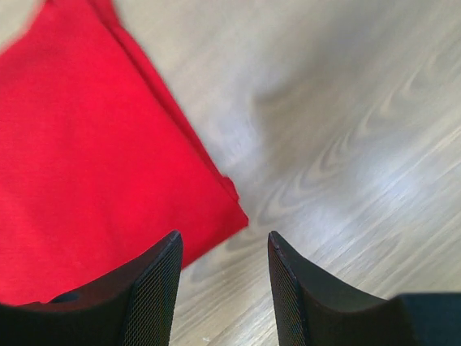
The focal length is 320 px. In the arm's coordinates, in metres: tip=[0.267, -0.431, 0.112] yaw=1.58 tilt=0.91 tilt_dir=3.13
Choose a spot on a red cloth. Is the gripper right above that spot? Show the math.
Red cloth: at (92, 166)
Going straight down, the gripper lands at: (225, 229)
Offset right in the image ≈ -0.095 m
Offset up in the image ≈ 0.046 m
Image right, in the arm's axes = (cos(yaw), sin(yaw)) = (cos(1.58), sin(1.58)) = (-0.009, 1.000)
Image up, in the arm's axes = (-sin(yaw), cos(yaw)) = (-1.000, -0.009)
Move = offset right * image right + offset up * image up = -0.095 * (-0.009, 1.000) + 0.046 * (-1.000, -0.009) = (-0.045, -0.095) m
Target = tip + move = (0.267, -0.431) + (-0.045, -0.095) = (0.222, -0.526) m
Distance to move = sqrt((-0.045)^2 + (-0.095)^2) = 0.105 m
Lined up (within 0.02 m)? 0.105 >= 0.02, so no
